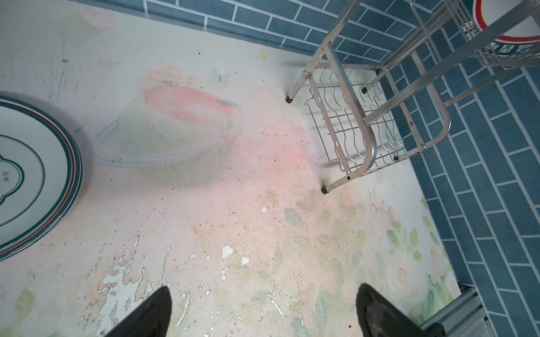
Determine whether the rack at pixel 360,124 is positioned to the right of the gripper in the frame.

Yep.

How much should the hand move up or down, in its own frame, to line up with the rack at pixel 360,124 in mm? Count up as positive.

25

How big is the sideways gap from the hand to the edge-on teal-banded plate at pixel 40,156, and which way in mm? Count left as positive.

304

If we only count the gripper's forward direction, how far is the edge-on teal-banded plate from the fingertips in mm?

182

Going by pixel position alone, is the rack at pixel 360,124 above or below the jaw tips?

Above.

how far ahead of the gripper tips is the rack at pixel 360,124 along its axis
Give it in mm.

251

